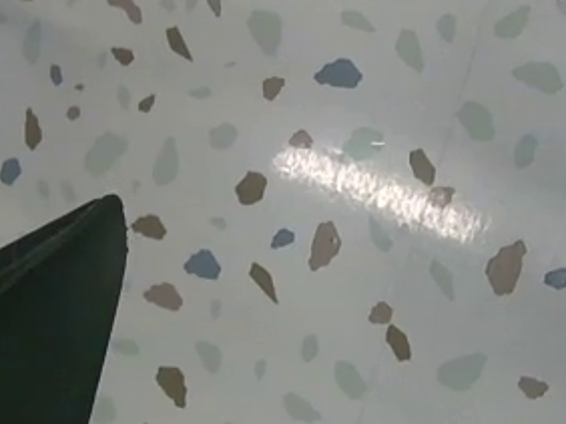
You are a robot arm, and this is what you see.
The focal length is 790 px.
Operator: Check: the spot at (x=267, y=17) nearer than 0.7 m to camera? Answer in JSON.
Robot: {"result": true}
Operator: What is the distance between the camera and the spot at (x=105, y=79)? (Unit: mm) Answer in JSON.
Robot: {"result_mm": 359}
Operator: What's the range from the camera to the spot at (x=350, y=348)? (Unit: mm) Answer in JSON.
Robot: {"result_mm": 310}
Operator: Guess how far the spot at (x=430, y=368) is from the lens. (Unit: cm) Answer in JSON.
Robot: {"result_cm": 29.4}
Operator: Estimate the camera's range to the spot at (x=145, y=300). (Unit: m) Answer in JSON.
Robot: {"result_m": 0.362}
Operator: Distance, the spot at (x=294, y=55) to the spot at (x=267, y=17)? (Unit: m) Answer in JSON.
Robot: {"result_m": 0.020}
